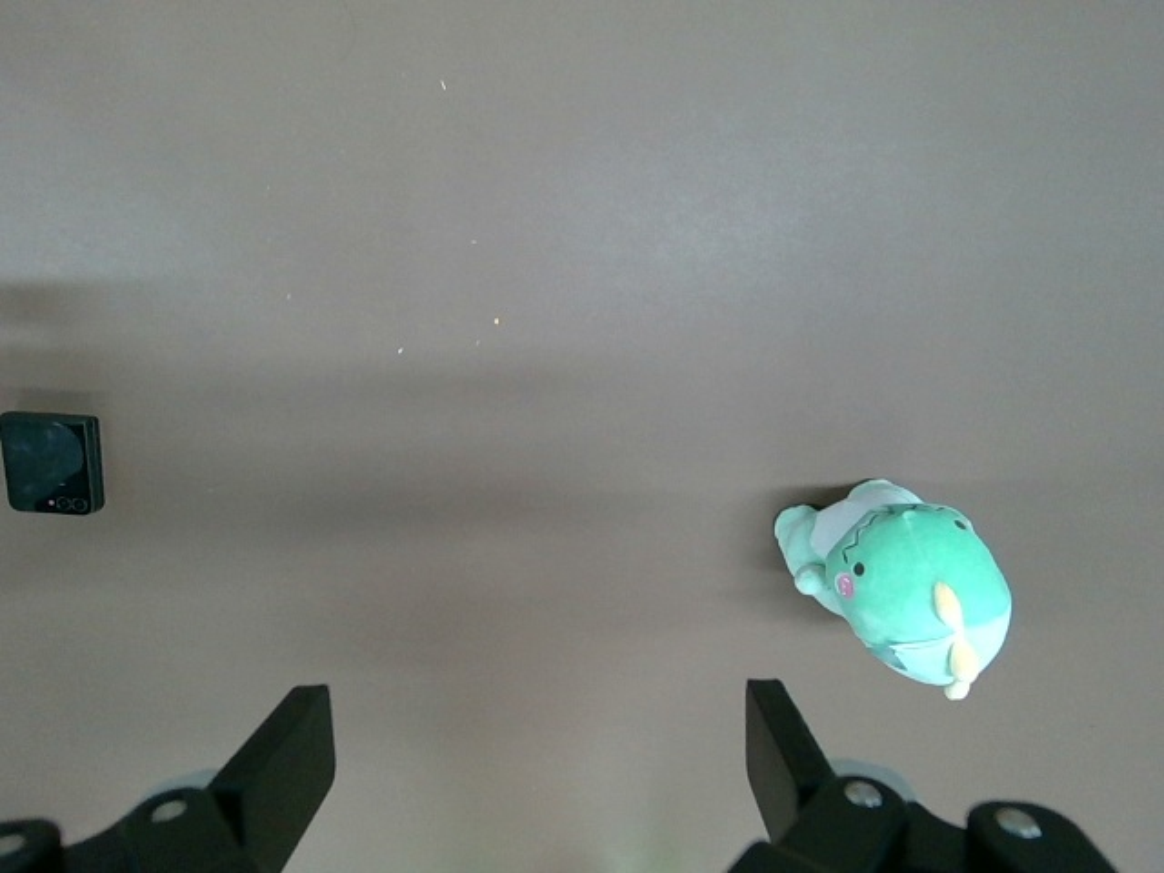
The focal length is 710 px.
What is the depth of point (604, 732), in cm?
63.0
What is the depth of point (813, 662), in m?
0.610
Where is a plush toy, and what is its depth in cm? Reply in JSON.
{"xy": [886, 559], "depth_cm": 42.6}
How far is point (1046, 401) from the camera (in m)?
0.558
